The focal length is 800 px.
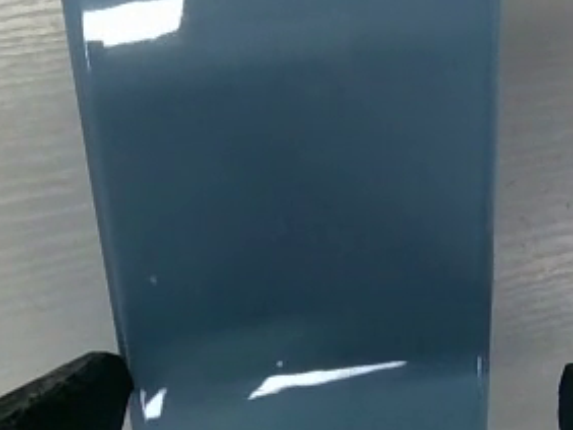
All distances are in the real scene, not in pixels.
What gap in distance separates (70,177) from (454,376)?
0.113 meters

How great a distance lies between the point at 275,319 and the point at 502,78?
102mm

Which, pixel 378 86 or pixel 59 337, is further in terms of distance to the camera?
pixel 59 337

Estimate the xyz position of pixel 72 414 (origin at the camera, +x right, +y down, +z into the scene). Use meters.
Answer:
(-0.034, 0.032, 0.127)

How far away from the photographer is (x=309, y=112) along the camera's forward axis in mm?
141

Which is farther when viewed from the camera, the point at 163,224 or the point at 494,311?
the point at 494,311

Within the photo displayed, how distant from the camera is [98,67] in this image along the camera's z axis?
13.9cm

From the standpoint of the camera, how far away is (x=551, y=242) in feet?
0.748

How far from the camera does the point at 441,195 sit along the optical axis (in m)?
0.146

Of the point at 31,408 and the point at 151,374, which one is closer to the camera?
the point at 31,408

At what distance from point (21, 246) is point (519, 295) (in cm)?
14.1

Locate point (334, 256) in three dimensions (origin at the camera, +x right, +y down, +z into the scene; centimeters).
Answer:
(0.9, 0.8, 14.9)

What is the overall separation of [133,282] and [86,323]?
0.273 ft

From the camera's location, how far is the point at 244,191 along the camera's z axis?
14.5 cm

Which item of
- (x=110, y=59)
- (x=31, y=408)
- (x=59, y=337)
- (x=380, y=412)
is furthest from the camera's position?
(x=59, y=337)

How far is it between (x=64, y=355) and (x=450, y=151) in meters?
0.135

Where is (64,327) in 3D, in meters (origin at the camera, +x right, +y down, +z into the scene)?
(-0.061, 0.032, 0.226)

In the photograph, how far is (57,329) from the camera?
226 millimetres

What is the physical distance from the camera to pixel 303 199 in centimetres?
14.6

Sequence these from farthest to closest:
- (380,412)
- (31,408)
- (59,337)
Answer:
(59,337), (380,412), (31,408)

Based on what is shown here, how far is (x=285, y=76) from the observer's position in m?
0.139

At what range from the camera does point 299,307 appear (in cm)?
15.2

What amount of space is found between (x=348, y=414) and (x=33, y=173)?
10.7cm
